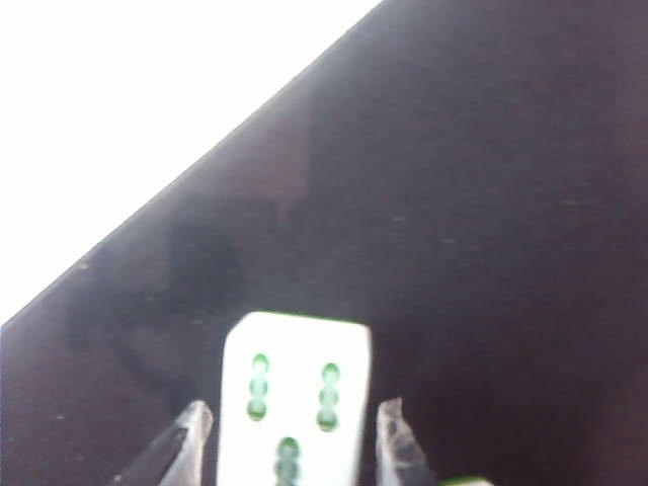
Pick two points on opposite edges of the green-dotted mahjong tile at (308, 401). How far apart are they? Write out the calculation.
Physical span ≈ 3.4 cm
Edges: (222, 397), (365, 405)
Span in the image = √((365 − 222)² + (405 − 397)²) = 143 px
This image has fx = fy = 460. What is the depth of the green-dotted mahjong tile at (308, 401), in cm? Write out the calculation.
Depth = focal length × physical span ÷ span in the image = 460 × 3.4 ÷ 143 = 10.9 cm
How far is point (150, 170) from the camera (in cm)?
12.9
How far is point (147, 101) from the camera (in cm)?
12.8
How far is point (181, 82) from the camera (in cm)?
12.6
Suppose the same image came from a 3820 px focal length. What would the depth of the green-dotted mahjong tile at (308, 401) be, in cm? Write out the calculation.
Depth = focal length × physical span ÷ span in the image = 3820 × 3.4 ÷ 143 = 90.8 cm
